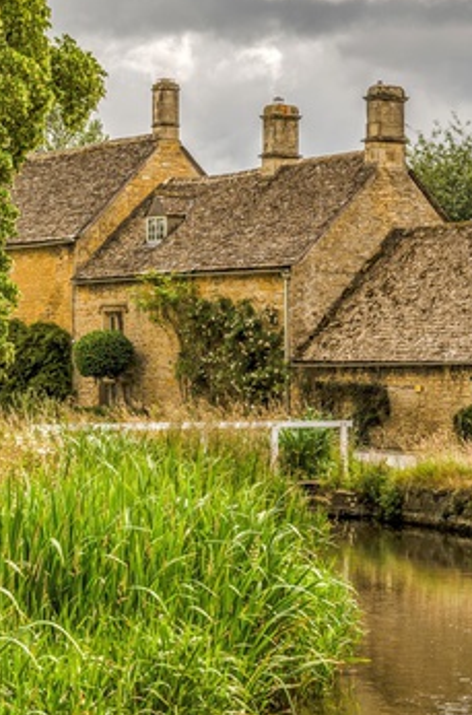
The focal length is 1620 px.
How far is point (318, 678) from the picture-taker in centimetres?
1357

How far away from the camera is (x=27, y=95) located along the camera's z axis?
28.1 meters

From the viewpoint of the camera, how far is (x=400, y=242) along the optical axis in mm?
44713

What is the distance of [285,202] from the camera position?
154ft

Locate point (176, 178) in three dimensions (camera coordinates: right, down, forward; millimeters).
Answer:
(-1913, -5756, 52289)

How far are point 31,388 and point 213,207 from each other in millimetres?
7736

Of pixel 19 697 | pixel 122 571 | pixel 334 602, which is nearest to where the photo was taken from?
pixel 19 697

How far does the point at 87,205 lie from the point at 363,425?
597 inches

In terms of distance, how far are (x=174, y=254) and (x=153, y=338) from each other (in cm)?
256

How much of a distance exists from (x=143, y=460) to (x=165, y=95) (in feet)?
122

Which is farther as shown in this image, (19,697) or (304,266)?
(304,266)

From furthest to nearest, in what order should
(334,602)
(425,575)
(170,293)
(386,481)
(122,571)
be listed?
(170,293)
(386,481)
(425,575)
(334,602)
(122,571)

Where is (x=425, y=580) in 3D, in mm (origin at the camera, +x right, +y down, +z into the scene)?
(2505, 2943, 21367)

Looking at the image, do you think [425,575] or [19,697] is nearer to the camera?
[19,697]

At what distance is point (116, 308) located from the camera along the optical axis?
4864cm

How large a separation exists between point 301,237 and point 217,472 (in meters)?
27.8

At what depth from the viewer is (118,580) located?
38.8ft

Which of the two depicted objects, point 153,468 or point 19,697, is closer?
point 19,697

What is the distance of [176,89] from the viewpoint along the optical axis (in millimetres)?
52326

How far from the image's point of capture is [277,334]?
143ft

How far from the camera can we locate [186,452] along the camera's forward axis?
19831 mm

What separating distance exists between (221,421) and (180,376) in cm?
2114

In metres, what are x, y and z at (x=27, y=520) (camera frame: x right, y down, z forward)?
(-1.50, 1.17, 11.77)
